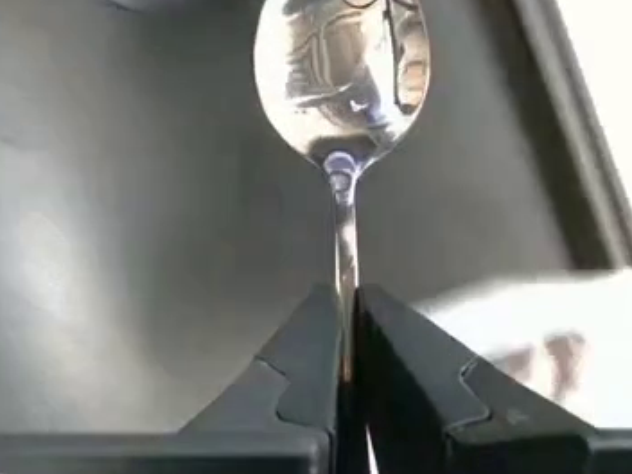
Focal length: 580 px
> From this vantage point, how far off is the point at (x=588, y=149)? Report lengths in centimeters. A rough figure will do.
Looks like 26 centimeters.
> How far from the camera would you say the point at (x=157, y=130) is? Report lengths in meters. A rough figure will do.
It's about 0.24 meters away.
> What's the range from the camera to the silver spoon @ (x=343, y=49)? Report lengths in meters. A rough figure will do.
Roughly 0.11 meters from the viewpoint.
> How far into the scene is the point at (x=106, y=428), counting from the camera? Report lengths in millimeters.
About 234 millimeters from the camera.
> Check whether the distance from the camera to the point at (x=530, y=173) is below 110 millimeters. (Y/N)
N.
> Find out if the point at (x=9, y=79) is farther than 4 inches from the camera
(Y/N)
Y.
